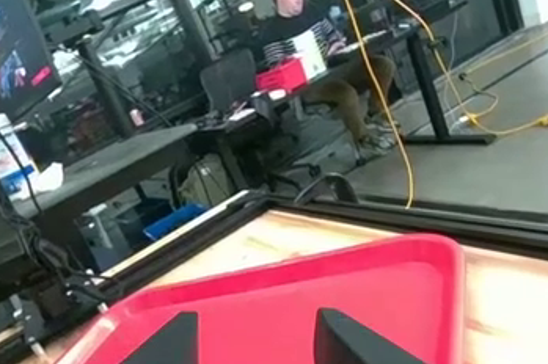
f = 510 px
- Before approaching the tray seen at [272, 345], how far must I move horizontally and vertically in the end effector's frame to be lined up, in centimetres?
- Move the gripper 5.0 centimetres right and 20.0 centimetres down.
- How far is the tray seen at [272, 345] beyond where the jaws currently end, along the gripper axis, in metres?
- Estimated 0.313 metres.
